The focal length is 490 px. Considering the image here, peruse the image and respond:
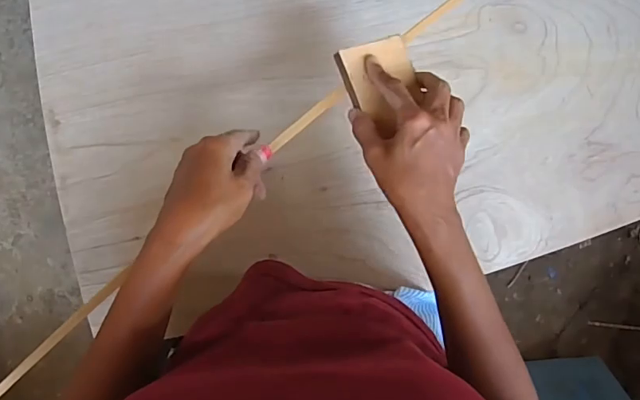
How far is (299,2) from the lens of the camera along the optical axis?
55.6 centimetres

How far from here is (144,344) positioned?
32.4cm

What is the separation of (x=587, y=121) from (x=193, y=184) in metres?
0.55

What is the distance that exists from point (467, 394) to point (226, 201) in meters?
0.20

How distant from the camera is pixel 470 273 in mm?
368

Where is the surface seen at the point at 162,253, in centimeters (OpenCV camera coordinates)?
(-10.5, 3.5, 31.7)

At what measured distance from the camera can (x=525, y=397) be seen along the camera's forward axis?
35.6 centimetres

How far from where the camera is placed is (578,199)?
1.965ft

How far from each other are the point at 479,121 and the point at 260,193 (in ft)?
1.07

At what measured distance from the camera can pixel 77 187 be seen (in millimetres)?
502

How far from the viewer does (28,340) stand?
1188mm

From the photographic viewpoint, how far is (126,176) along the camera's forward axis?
1.681 feet

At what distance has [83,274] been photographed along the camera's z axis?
498mm

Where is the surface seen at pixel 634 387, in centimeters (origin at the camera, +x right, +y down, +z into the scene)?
(103.7, 57.3, 126.5)

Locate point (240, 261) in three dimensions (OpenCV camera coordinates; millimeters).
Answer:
(-86, 66, 525)
